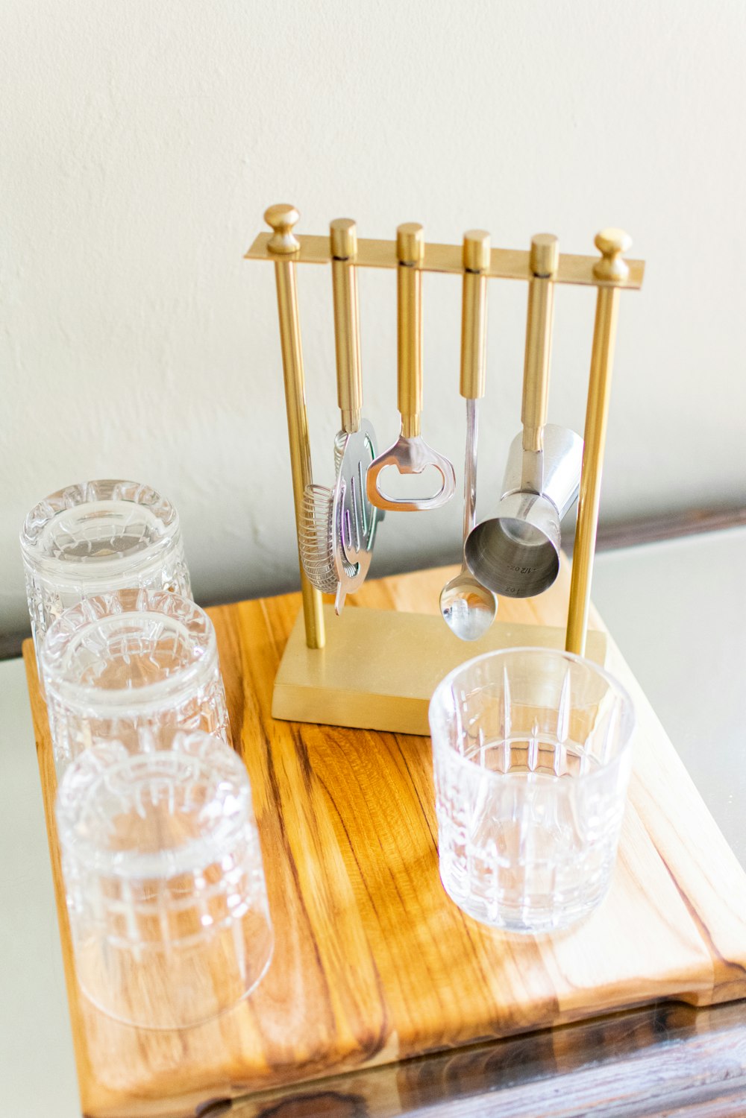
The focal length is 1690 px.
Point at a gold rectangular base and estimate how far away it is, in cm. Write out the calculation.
Location: (388, 666)
Edge pixels: (274, 686), (603, 633)
Apparent size = √((603 - 274)² + (686 - 633)²) = 333 px
Real size ≈ 15.7 cm
Depth = focal length · real size / apparent size = 1690 · 15.7 / 333 = 79.7 cm
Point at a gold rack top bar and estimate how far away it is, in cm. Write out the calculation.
Location: (448, 259)
Edge pixels: (254, 246), (640, 276)
Apparent size = √((640 - 254)² + (276 - 246)²) = 387 px
Real size ≈ 15.7 cm
Depth = focal length · real size / apparent size = 1690 · 15.7 / 387 = 68.6 cm
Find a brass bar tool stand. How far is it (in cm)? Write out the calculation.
Location: (398, 639)
Edge pixels: (371, 724), (492, 250)
Apparent size = √((492 - 371)² + (724 - 250)²) = 489 px
Real size ≈ 22.8 cm
Depth = focal length · real size / apparent size = 1690 · 22.8 / 489 = 78.8 cm
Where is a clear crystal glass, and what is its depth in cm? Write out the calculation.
Location: (165, 880)
Edge pixels: (151, 753), (178, 1028)
Apparent size = √((178 - 151)² + (1028 - 753)²) = 276 px
Real size ≈ 10.8 cm
Depth = focal length · real size / apparent size = 1690 · 10.8 / 276 = 66.1 cm
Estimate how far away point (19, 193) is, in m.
0.82
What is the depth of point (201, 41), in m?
0.80
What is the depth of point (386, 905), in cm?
71.5
